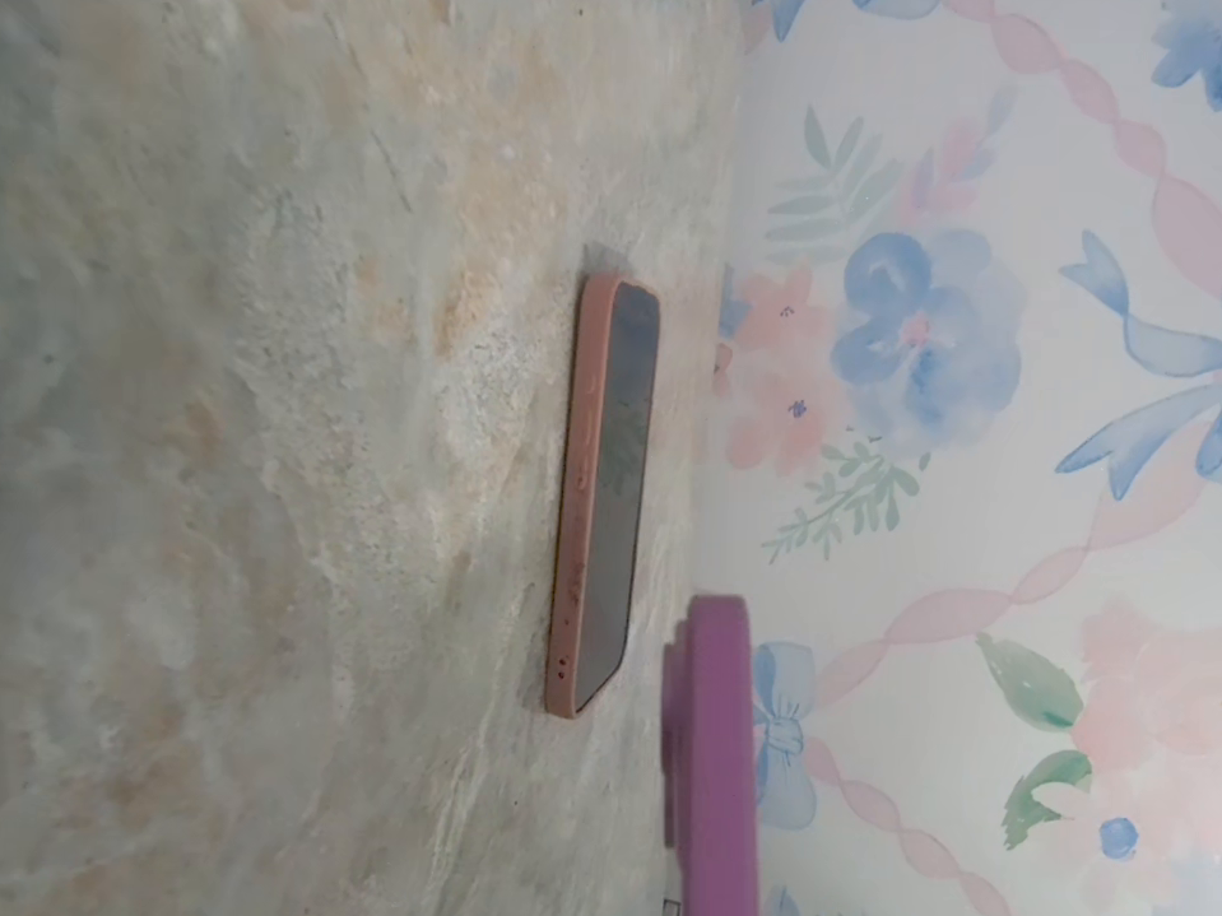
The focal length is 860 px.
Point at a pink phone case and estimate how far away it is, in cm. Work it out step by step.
Location: (593, 345)
Endpoints: (551, 713), (608, 273)
Apparent size = sqrt((608 - 551)^2 + (713 - 273)^2) = 444 px
Real size ≈ 14.5 cm
Distance from the camera = focal length * real size / apparent size = 860 * 14.5 / 444 = 28.1 cm
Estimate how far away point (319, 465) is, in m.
0.158
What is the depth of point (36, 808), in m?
0.109
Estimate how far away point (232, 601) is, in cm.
14.0
